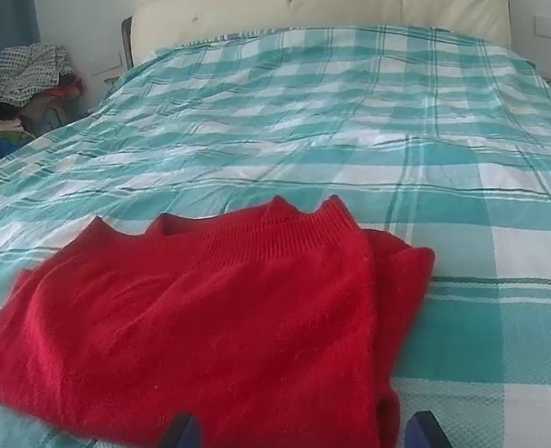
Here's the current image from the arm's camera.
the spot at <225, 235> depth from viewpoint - 0.39 m.
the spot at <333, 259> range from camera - 0.30 m.
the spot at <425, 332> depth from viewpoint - 0.25 m.
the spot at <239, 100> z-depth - 1.17 m.
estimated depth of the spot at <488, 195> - 0.39 m.
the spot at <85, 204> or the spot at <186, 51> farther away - The spot at <186, 51>.
